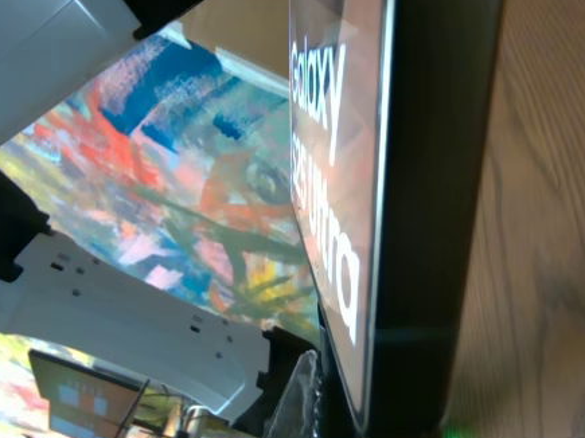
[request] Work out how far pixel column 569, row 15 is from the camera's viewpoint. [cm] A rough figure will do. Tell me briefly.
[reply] Depth: 41cm.
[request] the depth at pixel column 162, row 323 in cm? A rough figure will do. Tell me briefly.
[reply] Roughly 32cm.
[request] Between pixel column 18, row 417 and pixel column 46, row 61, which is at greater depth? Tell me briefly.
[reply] Pixel column 18, row 417 is further.
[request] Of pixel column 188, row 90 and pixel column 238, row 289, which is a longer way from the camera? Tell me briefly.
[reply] Farther: pixel column 238, row 289
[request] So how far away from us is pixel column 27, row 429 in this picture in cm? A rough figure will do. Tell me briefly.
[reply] Pixel column 27, row 429 sits about 255cm away.
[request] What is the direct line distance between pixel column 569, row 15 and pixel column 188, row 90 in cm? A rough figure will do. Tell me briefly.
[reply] I'd say 66cm.
